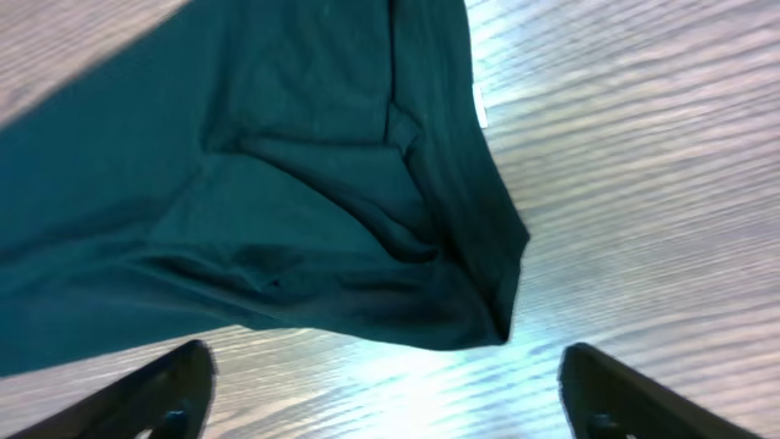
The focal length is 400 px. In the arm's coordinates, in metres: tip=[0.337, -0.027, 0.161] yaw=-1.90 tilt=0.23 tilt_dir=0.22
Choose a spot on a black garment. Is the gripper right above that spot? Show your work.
Black garment: at (250, 178)
Going straight down, the gripper lands at: (419, 216)
Error right in the picture ≈ -0.112 m
Error up in the picture ≈ 0.021 m
Picture right, in the arm's axes = (cos(yaw), sin(yaw)) = (cos(-1.90), sin(-1.90)) = (-0.323, -0.946)
Picture up, in the arm's axes = (-sin(yaw), cos(yaw)) = (0.946, -0.323)
Move = error right × picture right + error up × picture up = -0.112 × (-0.323, -0.946) + 0.021 × (0.946, -0.323) = (0.056, 0.099) m
Goal = tip + move = (0.337, -0.027) + (0.056, 0.099) = (0.393, 0.072) m
Length of the move = √(0.056² + 0.099²) = 0.114 m
Lined up (within 0.02 m)? 0.114 ≥ 0.02, so no
